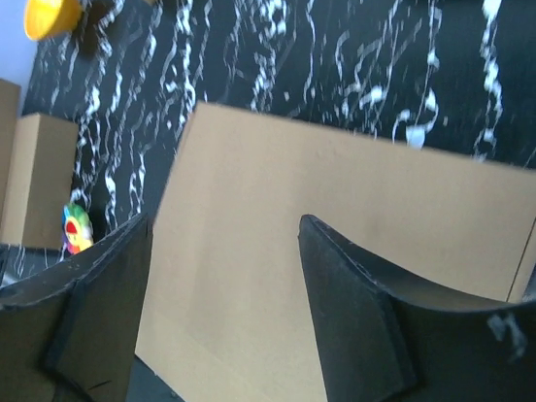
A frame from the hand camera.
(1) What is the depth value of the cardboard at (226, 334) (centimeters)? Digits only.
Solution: 27.9
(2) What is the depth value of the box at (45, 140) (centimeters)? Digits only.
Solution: 52.5
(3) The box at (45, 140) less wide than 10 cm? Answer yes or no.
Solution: Yes.
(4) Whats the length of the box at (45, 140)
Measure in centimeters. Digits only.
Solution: 17.8
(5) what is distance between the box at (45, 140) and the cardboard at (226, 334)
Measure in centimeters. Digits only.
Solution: 38.9
